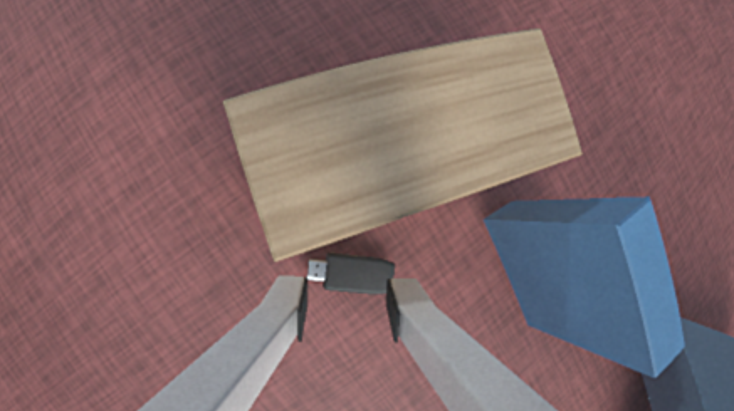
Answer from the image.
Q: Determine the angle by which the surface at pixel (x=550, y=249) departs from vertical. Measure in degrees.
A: 0°.
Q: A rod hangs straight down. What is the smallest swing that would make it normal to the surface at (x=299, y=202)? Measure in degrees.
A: 0°.
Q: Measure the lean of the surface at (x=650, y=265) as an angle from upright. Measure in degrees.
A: 90°.
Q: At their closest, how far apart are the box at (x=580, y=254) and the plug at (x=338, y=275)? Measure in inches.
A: 2 inches.
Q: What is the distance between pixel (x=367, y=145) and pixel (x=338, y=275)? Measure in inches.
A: 3 inches.
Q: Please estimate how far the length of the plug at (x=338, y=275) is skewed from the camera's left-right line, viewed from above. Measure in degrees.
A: 7°.
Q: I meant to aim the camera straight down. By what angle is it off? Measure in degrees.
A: 13°.
